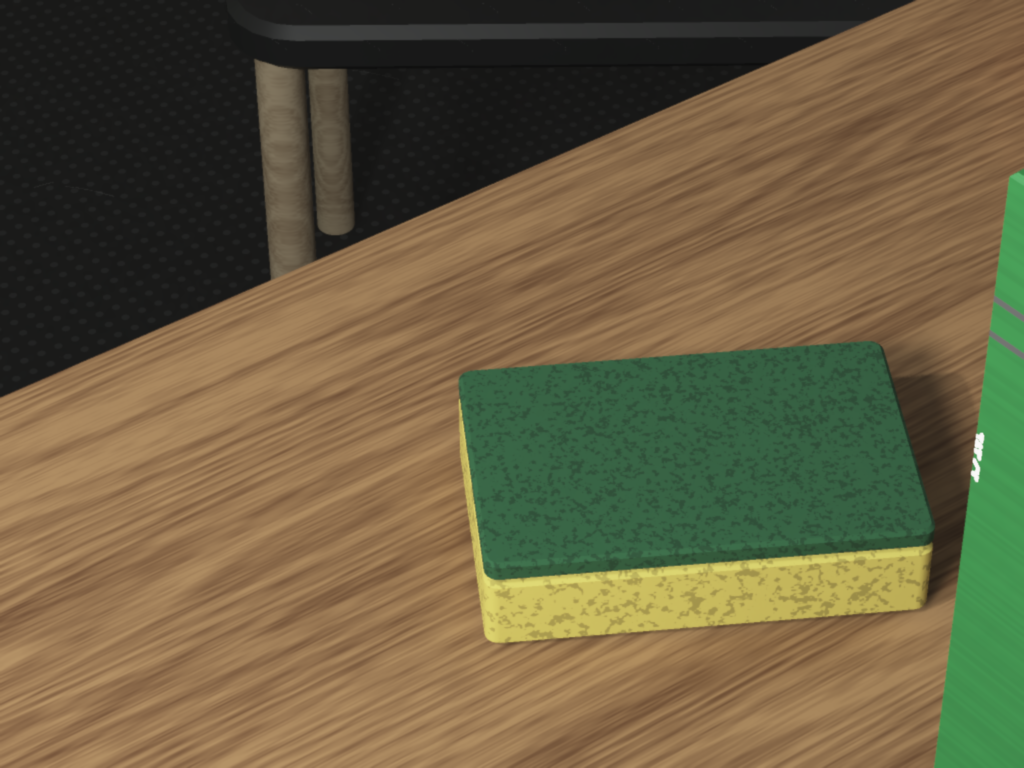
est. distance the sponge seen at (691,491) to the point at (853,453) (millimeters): 43
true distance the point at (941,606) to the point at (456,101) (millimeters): 1696
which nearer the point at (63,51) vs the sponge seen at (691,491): sponge seen at (691,491)
